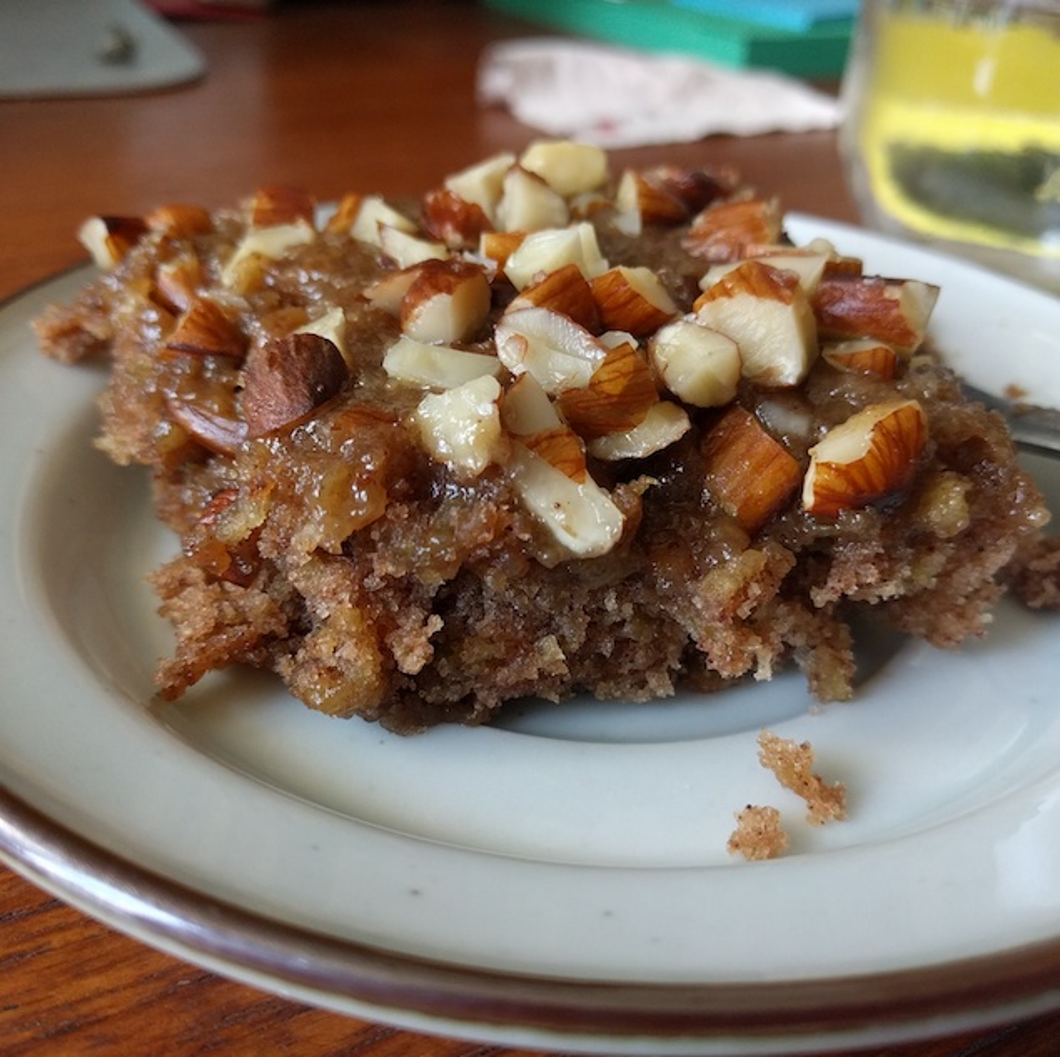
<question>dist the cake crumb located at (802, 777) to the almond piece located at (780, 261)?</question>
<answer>The distance is about 6.4 cm.</answer>
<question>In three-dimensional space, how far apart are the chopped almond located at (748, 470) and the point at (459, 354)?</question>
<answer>Around 3.4 cm, point to point.</answer>
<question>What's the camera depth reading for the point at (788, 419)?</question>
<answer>The depth is 19.2 cm.</answer>
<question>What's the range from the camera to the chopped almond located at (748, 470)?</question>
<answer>It's about 18.7 cm away.</answer>
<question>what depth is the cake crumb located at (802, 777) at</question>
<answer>Looks like 18.2 cm.</answer>
